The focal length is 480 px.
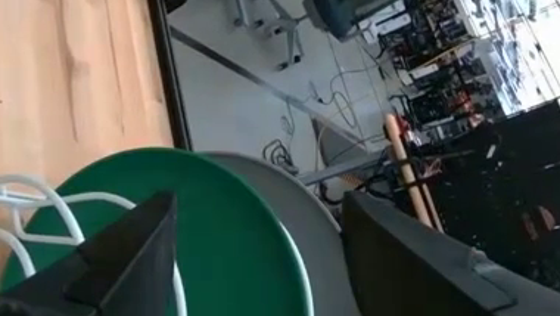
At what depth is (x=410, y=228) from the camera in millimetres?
89

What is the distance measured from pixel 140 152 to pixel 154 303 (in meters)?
0.30

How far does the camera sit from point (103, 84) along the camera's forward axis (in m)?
0.57

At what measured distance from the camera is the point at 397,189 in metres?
2.49

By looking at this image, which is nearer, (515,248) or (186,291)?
(186,291)

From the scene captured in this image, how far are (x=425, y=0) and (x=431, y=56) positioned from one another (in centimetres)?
51.8

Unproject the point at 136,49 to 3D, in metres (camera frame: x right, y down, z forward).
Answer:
(-0.207, -0.155, 0.654)

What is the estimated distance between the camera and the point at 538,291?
0.07 m

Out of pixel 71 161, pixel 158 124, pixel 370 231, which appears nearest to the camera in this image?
pixel 370 231

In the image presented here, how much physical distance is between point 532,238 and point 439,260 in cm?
252.2

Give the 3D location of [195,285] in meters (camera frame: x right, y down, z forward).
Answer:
(-0.062, 0.091, 0.343)

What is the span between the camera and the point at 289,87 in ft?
11.92

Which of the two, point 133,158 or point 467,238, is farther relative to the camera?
point 467,238

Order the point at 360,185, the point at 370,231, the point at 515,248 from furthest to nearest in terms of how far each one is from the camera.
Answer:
the point at 360,185
the point at 515,248
the point at 370,231

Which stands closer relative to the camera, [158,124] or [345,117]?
[158,124]

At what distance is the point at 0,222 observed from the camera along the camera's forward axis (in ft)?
1.28

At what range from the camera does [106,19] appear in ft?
2.02

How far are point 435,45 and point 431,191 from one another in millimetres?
2320

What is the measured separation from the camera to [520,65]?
3.95m

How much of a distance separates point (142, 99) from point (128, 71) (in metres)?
0.04

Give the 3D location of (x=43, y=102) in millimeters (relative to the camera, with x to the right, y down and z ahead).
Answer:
(-250, -58, 470)

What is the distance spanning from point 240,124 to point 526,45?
100.99 inches

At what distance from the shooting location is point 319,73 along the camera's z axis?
438.4 centimetres
